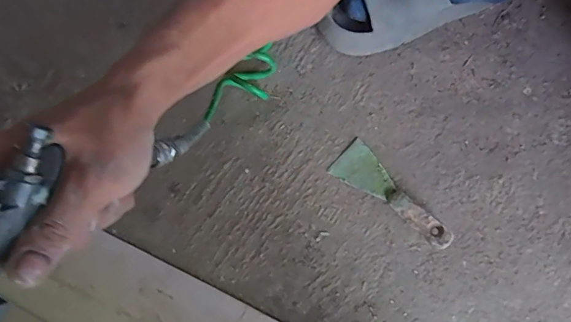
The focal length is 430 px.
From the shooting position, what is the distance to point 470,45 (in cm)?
60.3

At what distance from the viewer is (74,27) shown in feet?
1.901

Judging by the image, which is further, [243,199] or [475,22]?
[475,22]

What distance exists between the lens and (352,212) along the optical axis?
527mm

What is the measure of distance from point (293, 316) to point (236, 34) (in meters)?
0.323

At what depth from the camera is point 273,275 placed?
511mm

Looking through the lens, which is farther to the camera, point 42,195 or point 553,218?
point 553,218

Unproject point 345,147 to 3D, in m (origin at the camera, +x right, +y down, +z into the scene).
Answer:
(0.076, -0.017, 0.546)

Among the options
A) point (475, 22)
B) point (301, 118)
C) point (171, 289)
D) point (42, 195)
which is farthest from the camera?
point (475, 22)

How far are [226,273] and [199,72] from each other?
274 millimetres

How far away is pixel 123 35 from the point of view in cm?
58.1

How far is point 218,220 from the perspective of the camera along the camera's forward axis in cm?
52.6

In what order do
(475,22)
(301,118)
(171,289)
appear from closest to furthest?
(171,289) → (301,118) → (475,22)

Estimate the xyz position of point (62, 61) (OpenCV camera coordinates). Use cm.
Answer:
(-29.1, -13.1, 56.6)

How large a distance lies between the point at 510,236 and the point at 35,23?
26.20 inches

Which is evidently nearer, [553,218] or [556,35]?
[553,218]

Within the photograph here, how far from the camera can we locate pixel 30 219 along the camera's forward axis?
238 mm

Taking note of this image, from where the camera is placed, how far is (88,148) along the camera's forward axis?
0.816 ft

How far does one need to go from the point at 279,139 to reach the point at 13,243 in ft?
1.161

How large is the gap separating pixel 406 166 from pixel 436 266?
0.411 ft

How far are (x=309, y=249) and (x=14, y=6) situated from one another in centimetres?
50.9

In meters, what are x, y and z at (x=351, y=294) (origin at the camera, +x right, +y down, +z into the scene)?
(0.077, 0.156, 0.508)

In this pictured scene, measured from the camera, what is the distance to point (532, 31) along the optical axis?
0.621 m
